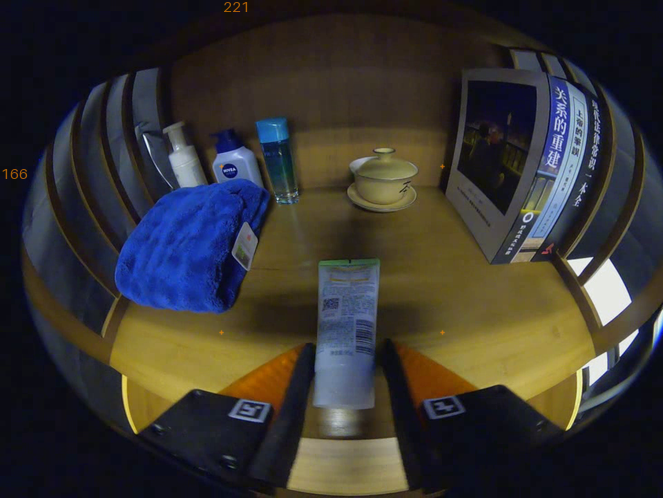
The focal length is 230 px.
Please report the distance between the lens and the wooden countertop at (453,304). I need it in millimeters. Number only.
204
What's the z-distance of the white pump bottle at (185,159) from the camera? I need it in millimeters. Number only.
280
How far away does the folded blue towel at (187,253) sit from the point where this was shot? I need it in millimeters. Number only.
209
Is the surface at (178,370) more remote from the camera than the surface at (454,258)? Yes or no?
no
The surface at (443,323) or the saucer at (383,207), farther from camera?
saucer at (383,207)
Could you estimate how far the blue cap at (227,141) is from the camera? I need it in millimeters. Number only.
280
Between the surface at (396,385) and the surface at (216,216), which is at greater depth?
surface at (216,216)
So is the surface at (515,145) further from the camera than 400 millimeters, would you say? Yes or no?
no
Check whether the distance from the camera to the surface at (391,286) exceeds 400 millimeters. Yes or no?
no
